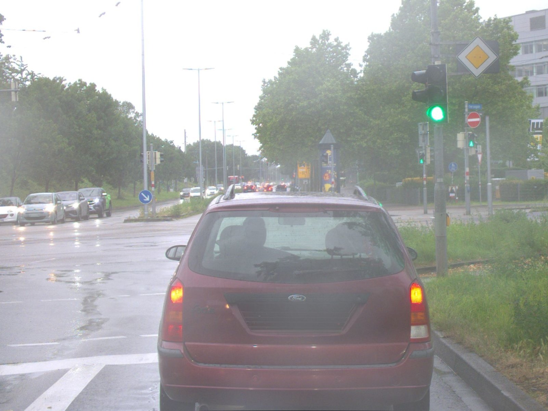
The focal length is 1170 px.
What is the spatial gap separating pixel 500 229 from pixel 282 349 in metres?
18.6

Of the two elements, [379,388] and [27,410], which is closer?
[379,388]

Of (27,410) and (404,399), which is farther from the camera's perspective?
(27,410)

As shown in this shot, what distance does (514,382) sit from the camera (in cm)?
834

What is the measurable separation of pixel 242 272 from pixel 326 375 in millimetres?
723

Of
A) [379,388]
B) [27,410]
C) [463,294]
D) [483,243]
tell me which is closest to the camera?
[379,388]

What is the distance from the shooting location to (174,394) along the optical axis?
6.43 metres

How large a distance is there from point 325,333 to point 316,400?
370 mm

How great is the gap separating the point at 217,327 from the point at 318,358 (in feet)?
1.89

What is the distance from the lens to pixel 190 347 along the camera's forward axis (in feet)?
21.4

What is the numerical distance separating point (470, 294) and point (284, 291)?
6578mm

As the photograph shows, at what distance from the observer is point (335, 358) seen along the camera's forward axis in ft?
21.1

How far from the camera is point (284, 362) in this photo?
21.1 feet

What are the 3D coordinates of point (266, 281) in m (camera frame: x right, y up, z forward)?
(-0.04, -0.42, 6.47)

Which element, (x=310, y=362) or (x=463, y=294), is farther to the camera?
(x=463, y=294)

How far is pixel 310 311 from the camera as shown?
6.43 m

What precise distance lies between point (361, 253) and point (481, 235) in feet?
47.6

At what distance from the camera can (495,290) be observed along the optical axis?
1284 cm

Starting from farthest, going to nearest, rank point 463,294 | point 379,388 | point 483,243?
point 483,243
point 463,294
point 379,388

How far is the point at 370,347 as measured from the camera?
6456mm

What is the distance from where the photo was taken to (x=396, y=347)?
254 inches

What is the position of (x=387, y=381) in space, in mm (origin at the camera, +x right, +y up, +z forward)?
(616, -953, 6387)

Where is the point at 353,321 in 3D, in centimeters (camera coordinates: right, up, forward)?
(44, -63, 645)
